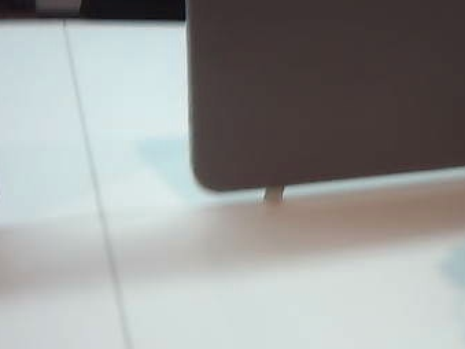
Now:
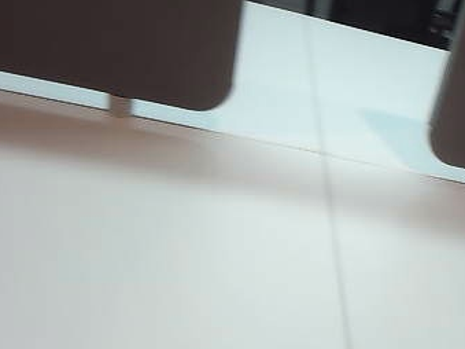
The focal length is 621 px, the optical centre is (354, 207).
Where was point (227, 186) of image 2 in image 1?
[10, 292]
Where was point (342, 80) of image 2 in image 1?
[113, 106]
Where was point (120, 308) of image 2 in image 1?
out of view
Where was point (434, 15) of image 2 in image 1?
out of view
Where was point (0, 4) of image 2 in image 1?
out of view
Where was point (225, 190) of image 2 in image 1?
[10, 298]
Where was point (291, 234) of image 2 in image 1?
[80, 325]
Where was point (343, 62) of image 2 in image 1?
[112, 79]
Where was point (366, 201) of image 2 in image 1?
[149, 258]
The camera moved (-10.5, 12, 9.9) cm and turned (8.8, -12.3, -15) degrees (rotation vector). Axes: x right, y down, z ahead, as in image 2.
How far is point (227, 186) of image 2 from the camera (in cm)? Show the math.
Match in image 1: (10, 292)
Lens distortion: small
With the camera's turn undone = (10, 292) rotated by (-8.8, 12.3, 15) degrees = (141, 308)
Shift in y = 308 - 186 = 122 px
Pixels from centre = 308 - 207 = 101 px
Depth = (focal length × move down - pixels from centre × move ahead) / shift = (621 × 12 - 101 × 9.9) / 122 = (7452 - 999.9) / 122 = 6452.1 / 122 = 52.9 cm
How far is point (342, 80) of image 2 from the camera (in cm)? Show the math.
Match in image 1: (113, 106)
Lens distortion: small
With the camera's turn undone = (113, 106) rotated by (-8.8, 12.3, 15) degrees = (278, 166)
Shift in y = 166 - 80 = 86 px
Pixels from centre = 166 - 207 = -41 px
Depth = (focal length × move down - pixels from centre × move ahead) / shift = (621 × 12 - (-41) × 9.9) / 86 = (7452 - (-405.9)) / 86 = 7857.9 / 86 = 91.4 cm
